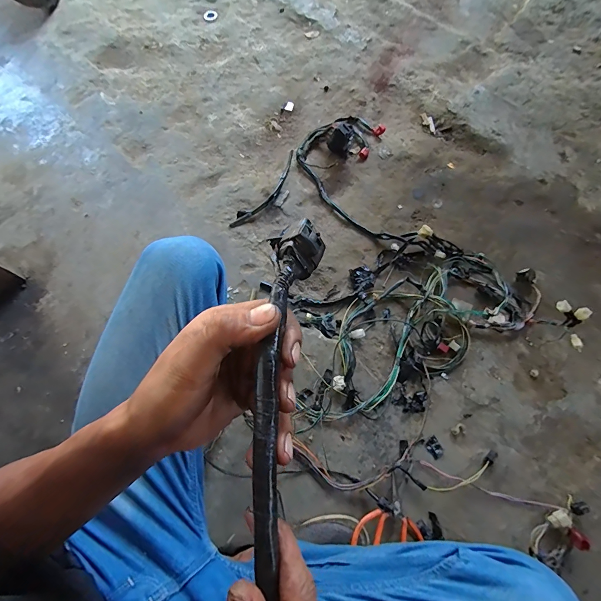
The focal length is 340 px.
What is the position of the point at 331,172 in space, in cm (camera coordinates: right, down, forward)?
(8.5, -34.7, 92.2)

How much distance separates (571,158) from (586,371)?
0.559m

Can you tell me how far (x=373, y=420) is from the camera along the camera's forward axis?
2.258 feet

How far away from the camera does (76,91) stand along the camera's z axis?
1011 mm

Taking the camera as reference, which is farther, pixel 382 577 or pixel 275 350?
pixel 382 577

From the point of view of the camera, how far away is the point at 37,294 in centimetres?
80.2

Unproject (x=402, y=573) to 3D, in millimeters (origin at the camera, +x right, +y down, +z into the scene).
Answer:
(108, 291, 362)

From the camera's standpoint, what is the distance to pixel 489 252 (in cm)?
83.0

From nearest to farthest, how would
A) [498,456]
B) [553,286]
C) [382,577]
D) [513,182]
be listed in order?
1. [382,577]
2. [498,456]
3. [553,286]
4. [513,182]

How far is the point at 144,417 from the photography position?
0.210m

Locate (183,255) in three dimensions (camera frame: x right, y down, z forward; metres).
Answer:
(-0.137, -0.053, 0.398)

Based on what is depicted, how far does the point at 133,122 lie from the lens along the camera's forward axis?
97.1cm

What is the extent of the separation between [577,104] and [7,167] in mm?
1567

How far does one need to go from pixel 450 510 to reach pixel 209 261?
2.041 feet

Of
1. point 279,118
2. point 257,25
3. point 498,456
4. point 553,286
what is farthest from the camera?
point 257,25

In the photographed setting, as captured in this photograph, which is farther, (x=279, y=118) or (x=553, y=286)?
(x=279, y=118)

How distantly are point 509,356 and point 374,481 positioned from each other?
0.395 m

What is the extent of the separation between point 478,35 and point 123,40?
113.4 cm

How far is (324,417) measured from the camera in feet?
2.255

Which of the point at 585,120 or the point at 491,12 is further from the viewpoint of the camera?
the point at 491,12

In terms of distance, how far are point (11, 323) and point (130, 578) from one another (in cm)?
67.6

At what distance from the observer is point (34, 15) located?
3.657 ft

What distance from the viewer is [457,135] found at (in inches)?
37.27
